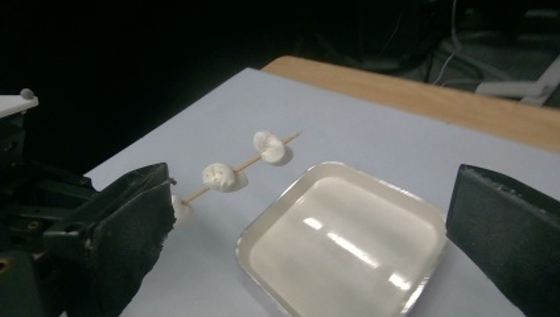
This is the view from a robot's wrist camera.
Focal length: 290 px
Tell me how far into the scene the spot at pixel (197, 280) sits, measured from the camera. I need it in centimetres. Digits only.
27.7
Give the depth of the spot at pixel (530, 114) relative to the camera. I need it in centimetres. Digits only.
34.2
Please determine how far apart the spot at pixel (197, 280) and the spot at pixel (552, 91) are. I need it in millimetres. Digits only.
1498
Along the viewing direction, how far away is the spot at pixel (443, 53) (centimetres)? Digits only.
155.6
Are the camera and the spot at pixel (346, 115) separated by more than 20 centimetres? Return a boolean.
true
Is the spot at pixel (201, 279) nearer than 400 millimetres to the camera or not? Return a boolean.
true
